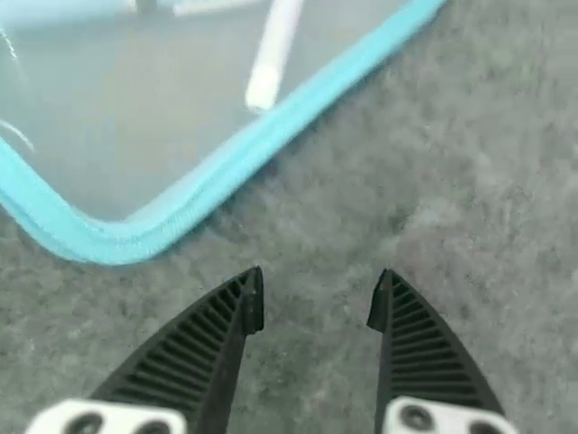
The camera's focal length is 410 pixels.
- camera range to pixel (458, 229) (cm): 17.5
- larger camera distance pixel (51, 317) or pixel (436, 77): pixel (436, 77)
- depth of pixel (209, 121) (cm): 15.9
